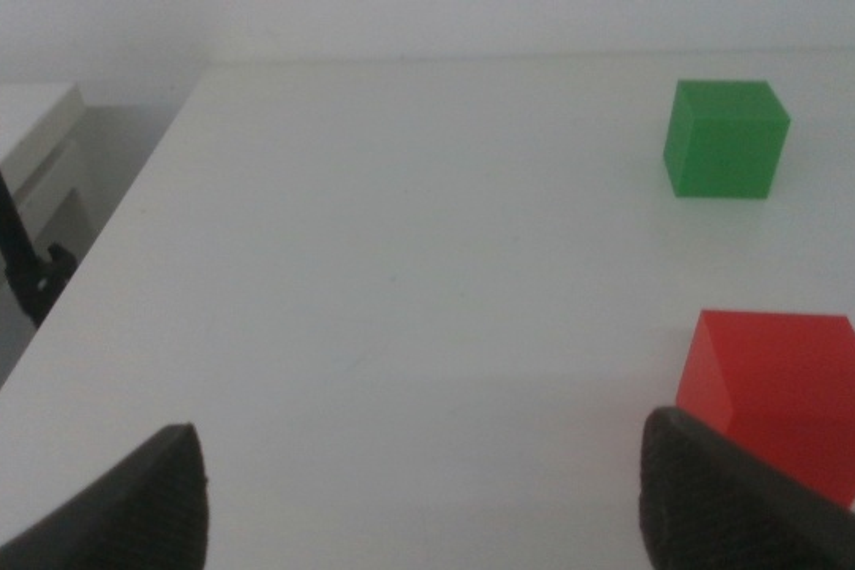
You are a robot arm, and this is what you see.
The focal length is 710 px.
Moving the green cube at (724, 136) toward the red cube at (787, 401): up or down, as seen in the picture?
[A] down
[B] up
-> [A]
Along the camera's depth axis, is the green cube at (724, 136) closer or farther than the red cube at (787, 401)?
[A] farther
[B] closer
-> [A]
Centring the green cube at (724, 136) horizontally in the frame: does it need to travel right or left?
[A] right
[B] left
-> [B]
Would the gripper, opening to 20 cm, be too small for the green cube at (724, 136)?
[A] No
[B] Yes
-> [A]
